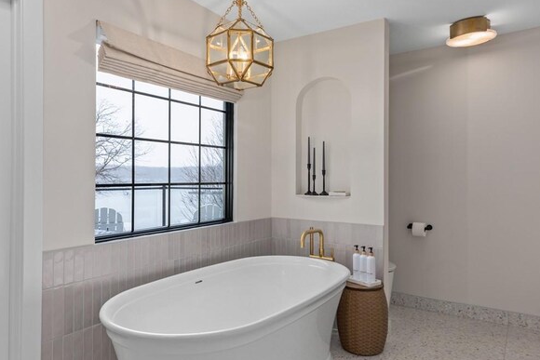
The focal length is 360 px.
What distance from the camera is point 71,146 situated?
6.28 ft

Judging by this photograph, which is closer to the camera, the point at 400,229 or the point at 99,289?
the point at 99,289

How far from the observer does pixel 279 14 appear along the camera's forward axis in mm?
2831

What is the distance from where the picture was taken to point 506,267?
317 cm

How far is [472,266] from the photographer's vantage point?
331 centimetres

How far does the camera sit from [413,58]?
360cm

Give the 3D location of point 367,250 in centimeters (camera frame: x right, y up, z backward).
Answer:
(78, -56, -289)

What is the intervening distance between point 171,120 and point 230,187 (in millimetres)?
769

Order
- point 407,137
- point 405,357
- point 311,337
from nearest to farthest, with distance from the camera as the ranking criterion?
point 311,337 → point 405,357 → point 407,137

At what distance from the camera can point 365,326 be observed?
2.60 m

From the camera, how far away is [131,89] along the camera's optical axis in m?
2.33

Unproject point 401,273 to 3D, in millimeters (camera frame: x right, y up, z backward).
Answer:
(1328, -948, -3656)

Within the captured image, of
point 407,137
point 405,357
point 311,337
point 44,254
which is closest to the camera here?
point 44,254

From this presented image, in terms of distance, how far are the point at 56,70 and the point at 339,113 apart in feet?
7.16

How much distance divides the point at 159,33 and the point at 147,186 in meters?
1.03

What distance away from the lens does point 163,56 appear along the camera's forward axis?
91.3 inches

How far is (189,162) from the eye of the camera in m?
2.76

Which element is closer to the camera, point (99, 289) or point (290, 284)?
point (99, 289)

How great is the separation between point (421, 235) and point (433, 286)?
51 cm

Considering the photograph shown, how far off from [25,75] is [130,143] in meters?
0.71

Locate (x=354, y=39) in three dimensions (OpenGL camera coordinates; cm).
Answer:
(70, 118, -301)

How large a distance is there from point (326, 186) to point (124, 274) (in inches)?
72.1
